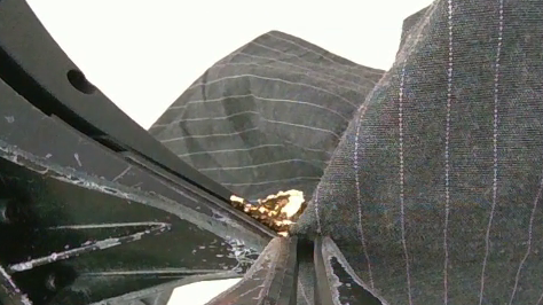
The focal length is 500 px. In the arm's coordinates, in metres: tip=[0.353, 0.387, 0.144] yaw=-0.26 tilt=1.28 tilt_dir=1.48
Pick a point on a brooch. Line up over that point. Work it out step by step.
Brooch: pixel (274, 208)
Spot straight below the gripper: (419, 297)
Gap right in the image ≈ -0.016 m
Gap up in the image ≈ 0.017 m
Image right, in the arm's axes = (cos(yaw), sin(yaw)) = (cos(-0.26), sin(-0.26)) = (0.966, -0.257)
Image up, in the arm's axes = (-sin(yaw), cos(yaw)) = (0.257, 0.966)
Move = gap right × image right + gap up × image up = -0.016 × (0.966, -0.257) + 0.017 × (0.257, 0.966) = (-0.011, 0.021) m
New position = tip + move = (0.353, 0.387) + (-0.011, 0.021) = (0.342, 0.408) m
Distance to move = √((-0.011)² + 0.021²) = 0.024 m
Lined up before moving (within 0.02 m)? 0.024 ≥ 0.02, so no
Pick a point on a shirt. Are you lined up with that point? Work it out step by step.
Shirt: pixel (541, 132)
Spot straight below the gripper: (419, 297)
Gap right in the image ≈ 0.069 m
Gap up in the image ≈ 0.029 m
Image right, in the arm's axes = (cos(yaw), sin(yaw)) = (cos(-0.26), sin(-0.26)) = (0.966, -0.257)
Image up, in the arm's axes = (-sin(yaw), cos(yaw)) = (0.257, 0.966)
Move = gap right × image right + gap up × image up = 0.069 × (0.966, -0.257) + 0.029 × (0.257, 0.966) = (0.074, 0.010) m
New position = tip + move = (0.353, 0.387) + (0.074, 0.010) = (0.427, 0.397) m
Distance to move = √(0.074² + 0.010²) = 0.075 m
Lined up (within 0.02 m)? 0.075 ≥ 0.02, so no
